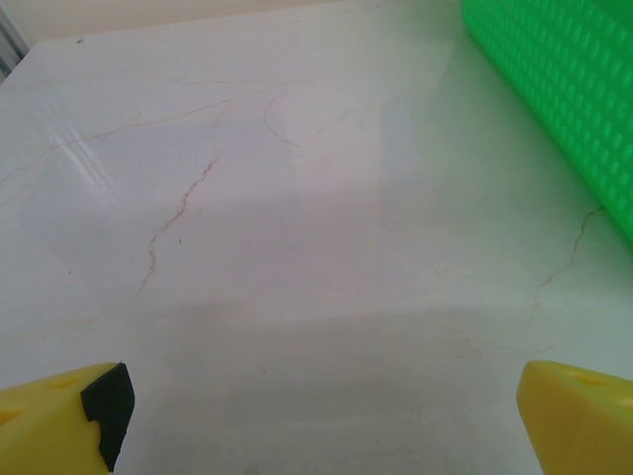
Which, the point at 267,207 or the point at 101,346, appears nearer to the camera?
the point at 101,346

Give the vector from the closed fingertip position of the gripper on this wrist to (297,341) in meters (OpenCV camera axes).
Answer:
(-0.010, 0.009, 0.069)

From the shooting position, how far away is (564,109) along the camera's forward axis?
192mm

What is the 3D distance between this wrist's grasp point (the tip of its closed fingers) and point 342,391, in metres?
0.06

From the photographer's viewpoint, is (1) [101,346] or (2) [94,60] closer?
(1) [101,346]

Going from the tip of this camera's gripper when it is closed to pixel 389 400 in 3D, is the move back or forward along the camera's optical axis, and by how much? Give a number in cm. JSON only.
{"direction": "forward", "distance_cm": 5.1}

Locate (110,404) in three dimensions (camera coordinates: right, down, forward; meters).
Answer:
(-0.047, 0.038, 0.087)

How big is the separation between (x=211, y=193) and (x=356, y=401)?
0.455ft

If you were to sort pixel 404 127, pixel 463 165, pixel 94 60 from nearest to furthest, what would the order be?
pixel 463 165 < pixel 404 127 < pixel 94 60

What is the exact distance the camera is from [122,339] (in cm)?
17.2

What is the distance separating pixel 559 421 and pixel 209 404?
12.0cm

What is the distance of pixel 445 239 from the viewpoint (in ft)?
0.61

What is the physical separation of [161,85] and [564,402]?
1.068ft

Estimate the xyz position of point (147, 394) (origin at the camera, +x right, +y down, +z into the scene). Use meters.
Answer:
(-0.068, 0.063, 0.156)

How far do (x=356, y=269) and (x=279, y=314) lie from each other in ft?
0.13

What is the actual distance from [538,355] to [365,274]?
0.248ft

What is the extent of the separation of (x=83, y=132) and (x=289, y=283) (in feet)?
0.68

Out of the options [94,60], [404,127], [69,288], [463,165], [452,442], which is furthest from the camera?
[94,60]

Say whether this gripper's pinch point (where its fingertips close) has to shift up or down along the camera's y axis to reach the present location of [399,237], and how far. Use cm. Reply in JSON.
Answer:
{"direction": "up", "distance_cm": 3.5}

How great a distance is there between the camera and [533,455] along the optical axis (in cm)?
12.9

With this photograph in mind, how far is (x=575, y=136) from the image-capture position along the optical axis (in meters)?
0.19

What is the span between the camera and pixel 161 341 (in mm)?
169

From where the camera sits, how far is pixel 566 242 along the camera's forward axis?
178mm

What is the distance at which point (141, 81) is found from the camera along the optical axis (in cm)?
31.4

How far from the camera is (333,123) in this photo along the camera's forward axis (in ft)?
0.83

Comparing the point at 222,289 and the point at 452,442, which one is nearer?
the point at 452,442

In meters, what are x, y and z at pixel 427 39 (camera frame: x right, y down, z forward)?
(0.088, -0.157, 0.307)
